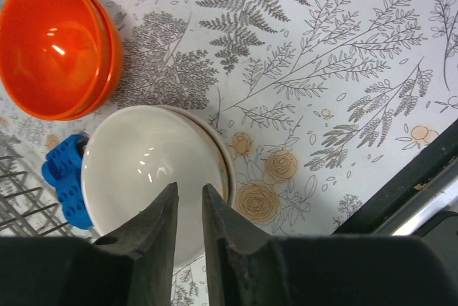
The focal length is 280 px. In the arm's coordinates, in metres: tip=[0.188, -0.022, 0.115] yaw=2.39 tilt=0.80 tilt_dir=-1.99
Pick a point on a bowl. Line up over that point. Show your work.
Bowl: at (52, 33)
Going straight down, the gripper lands at: (230, 160)
Error right in the image ≈ -0.155 m
Error up in the image ≈ 0.118 m
Image right, in the arm's axes = (cos(yaw), sin(yaw)) = (cos(2.39), sin(2.39)) = (-0.731, 0.683)
Image up, in the arm's axes = (-sin(yaw), cos(yaw)) = (-0.683, -0.731)
Move = error right * image right + error up * image up = -0.155 * (-0.731, 0.683) + 0.118 * (-0.683, -0.731) = (0.033, -0.192) m
Target = tip + move = (0.188, -0.022) + (0.033, -0.192) = (0.221, -0.214) m
Length of the move = sqrt(0.033^2 + (-0.192)^2) = 0.195 m
Lined up already (within 0.02 m)? 0.195 >= 0.02, so no
